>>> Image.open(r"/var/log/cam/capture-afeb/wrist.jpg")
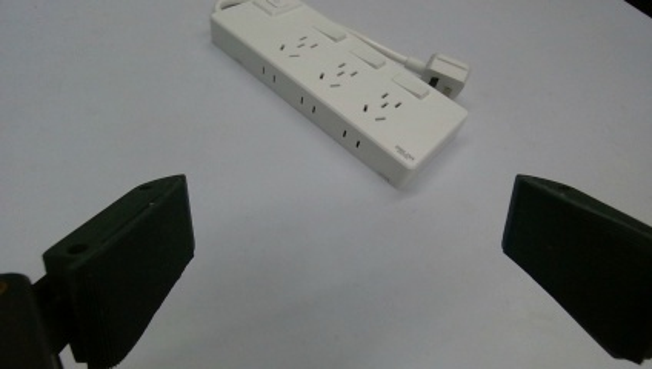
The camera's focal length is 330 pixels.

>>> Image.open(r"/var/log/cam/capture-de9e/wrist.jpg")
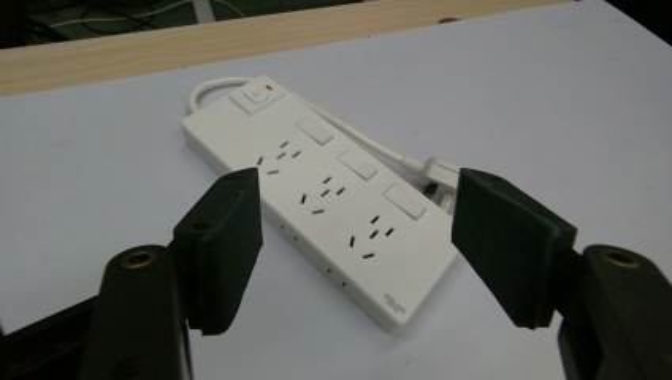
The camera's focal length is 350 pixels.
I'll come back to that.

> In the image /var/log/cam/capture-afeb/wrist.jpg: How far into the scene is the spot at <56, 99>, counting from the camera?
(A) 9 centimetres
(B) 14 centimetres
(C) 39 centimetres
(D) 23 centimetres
(D) 23 centimetres
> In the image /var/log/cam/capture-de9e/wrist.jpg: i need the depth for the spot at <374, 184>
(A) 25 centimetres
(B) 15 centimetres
(A) 25 centimetres
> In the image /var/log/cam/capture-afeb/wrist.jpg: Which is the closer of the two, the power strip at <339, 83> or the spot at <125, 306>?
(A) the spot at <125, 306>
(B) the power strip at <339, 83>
(A) the spot at <125, 306>
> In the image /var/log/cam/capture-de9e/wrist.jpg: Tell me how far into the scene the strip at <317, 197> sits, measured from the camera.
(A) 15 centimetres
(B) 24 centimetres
(B) 24 centimetres
